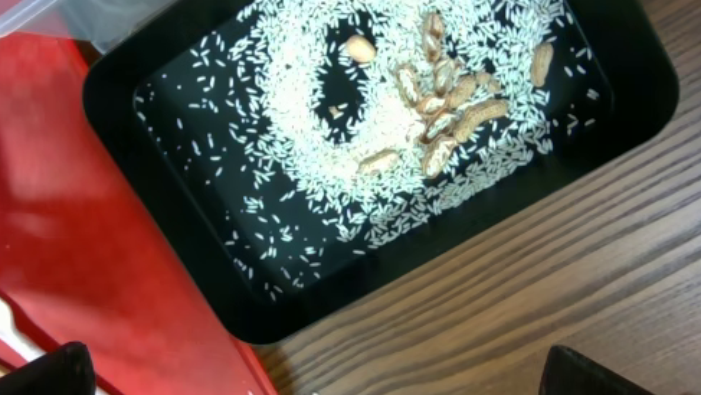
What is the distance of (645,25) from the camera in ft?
0.756

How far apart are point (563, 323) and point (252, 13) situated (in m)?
0.270

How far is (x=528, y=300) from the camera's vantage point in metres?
0.301

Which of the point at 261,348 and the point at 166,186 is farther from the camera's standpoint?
the point at 261,348

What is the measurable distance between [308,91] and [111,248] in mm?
169

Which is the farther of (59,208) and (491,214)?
(59,208)

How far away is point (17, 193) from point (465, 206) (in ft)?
0.963

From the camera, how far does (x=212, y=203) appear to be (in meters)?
0.294

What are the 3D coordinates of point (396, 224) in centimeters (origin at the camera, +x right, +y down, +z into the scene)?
(2.8, 1.6, 29.3)

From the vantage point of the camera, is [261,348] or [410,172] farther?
[261,348]

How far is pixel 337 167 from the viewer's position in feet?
0.937

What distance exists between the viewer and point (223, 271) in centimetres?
28.9

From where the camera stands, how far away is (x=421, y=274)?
30.0 cm

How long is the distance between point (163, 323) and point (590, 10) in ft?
1.052

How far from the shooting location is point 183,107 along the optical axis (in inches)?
11.18

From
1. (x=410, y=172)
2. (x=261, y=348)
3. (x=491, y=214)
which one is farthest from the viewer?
(x=261, y=348)

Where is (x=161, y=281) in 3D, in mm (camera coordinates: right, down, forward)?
(-127, 57, 305)

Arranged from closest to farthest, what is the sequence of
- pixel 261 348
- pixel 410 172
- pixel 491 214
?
1. pixel 491 214
2. pixel 410 172
3. pixel 261 348

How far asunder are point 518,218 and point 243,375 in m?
0.207

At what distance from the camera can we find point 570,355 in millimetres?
89

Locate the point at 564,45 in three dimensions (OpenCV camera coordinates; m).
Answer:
(0.120, -0.086, 0.271)

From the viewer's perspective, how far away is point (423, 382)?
1.028 feet

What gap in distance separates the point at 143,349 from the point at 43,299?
0.079 metres
